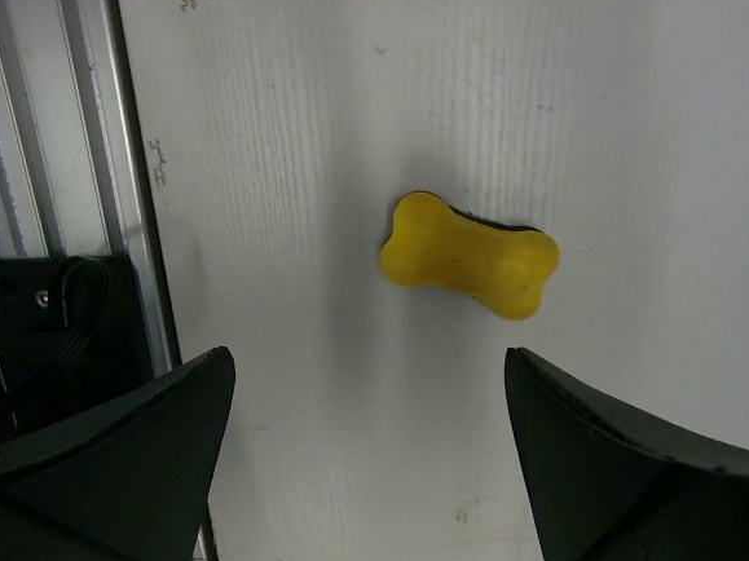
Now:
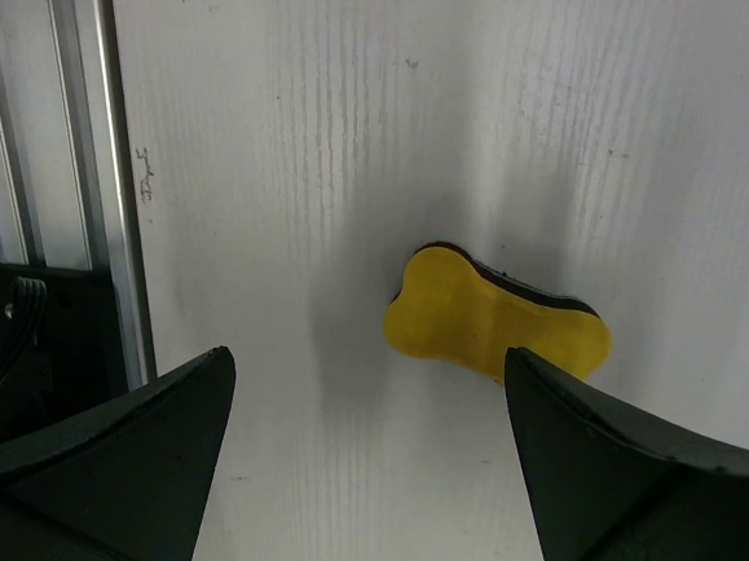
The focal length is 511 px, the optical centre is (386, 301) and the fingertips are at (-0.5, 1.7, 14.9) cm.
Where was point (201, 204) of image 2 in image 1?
[210, 183]
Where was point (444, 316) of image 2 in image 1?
[429, 248]
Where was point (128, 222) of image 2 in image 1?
[144, 208]
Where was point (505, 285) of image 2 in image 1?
[472, 218]
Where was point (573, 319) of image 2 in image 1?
[529, 239]
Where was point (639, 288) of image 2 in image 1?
[574, 210]
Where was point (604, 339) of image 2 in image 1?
[554, 252]
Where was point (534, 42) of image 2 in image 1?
[473, 26]
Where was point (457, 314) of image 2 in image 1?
[438, 246]
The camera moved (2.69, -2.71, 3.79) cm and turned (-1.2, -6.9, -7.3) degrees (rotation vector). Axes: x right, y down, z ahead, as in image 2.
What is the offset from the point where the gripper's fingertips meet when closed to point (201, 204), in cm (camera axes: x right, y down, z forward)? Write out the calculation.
Match in image 1: (210, 183)
Lens distortion: small
With the camera's turn undone = (210, 183) rotated by (1.2, 6.9, 7.3) degrees = (292, 159)
Parallax in x = 292 - 201 = 91 px
Pixels from centre = 292 - 386 = -94 px
Depth = (focal length · move right - pixels from centre · move ahead) / parallax = (511 · 2.69 - (-94) · 3.79) / 91 = (1374.59 - (-356.26)) / 91 = 1730.85 / 91 = 19.0 cm
Right of the camera = (x - centre x) · depth / focal length = (201 - 386) · 19.0 / 511 = -6.9 cm
Down from the camera = (y - centre y) · depth / focal length = (204 - 301) · 19.0 / 511 = -3.6 cm
Offset = (right, down, depth) - fingertips = (-6.9, -3.6, 19.0) - (-0.5, 1.7, 14.9) = (-6.4, -5.3, 4.1) cm
Is that point where the fingertips would close? no
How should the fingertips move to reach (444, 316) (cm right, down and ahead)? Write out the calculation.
Match in image 1: (429, 248)
Lens distortion: small
With the camera's turn undone = (429, 248) rotated by (1.2, 6.9, 7.3) degrees = (499, 246)
Parallax in y = 246 - 316 = -70 px
Pixels from centre = 246 - 301 = -55 px
Depth = (focal length · move down - pixels from centre · move ahead) / parallax = (511 · (-2.71) - (-55) · 3.79) / (-70) = (-1384.81 - (-208.45)) / (-70) = -1176.36 / (-70) = 16.8 cm
Right of the camera = (x - centre x) · depth / focal length = (444 - 386) · 16.8 / 511 = 1.9 cm
Down from the camera = (y - centre y) · depth / focal length = (316 - 301) · 16.8 / 511 = 0.5 cm
Offset = (right, down, depth) - fingertips = (1.9, 0.5, 16.8) - (-0.5, 1.7, 14.9) = (2.4, -1.2, 1.9) cm
Is that point where the fingertips would close? no
